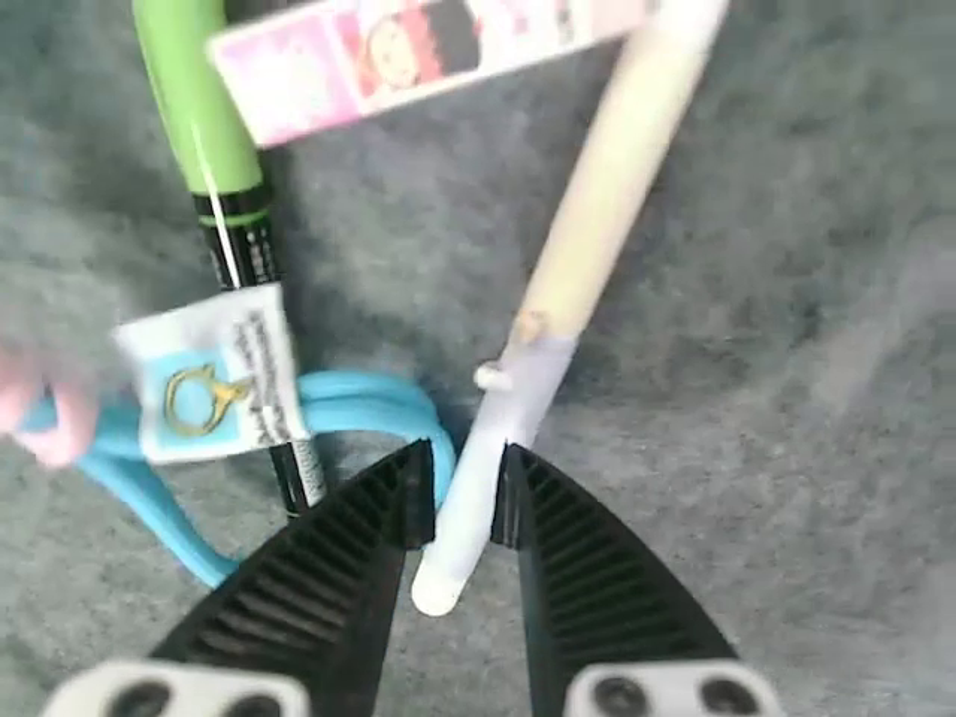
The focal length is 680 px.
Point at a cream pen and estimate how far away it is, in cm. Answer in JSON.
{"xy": [662, 63], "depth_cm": 9.9}
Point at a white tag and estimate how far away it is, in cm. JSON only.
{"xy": [214, 365], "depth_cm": 12.5}
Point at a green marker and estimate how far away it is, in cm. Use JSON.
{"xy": [211, 142], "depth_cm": 10.8}
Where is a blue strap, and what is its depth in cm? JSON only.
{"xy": [339, 399], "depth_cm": 13.2}
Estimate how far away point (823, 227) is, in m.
0.12
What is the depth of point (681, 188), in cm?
11.6
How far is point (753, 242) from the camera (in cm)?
11.9
